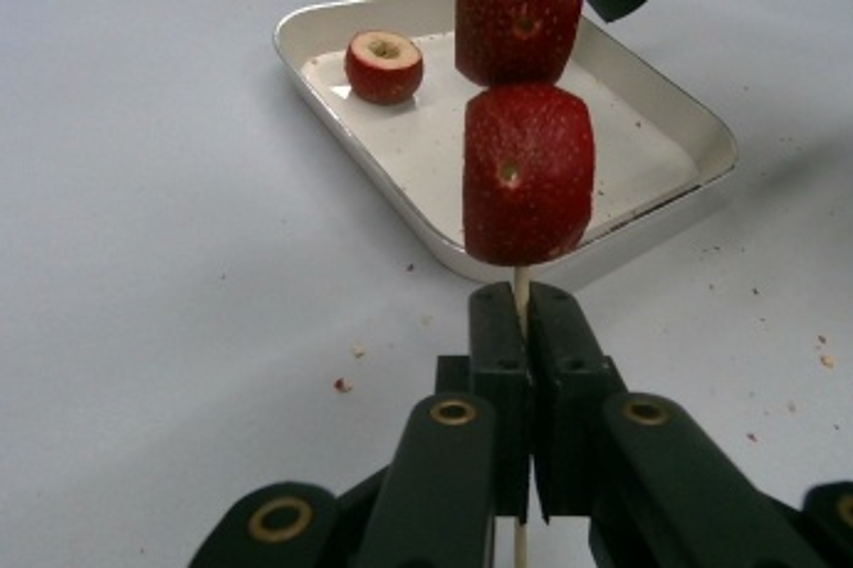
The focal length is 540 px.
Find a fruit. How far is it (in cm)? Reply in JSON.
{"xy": [530, 129], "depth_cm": 7.1}
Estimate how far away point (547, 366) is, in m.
0.077
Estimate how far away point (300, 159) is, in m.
0.189
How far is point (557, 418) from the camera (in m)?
0.072
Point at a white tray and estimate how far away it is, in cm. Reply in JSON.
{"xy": [663, 142], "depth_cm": 23.7}
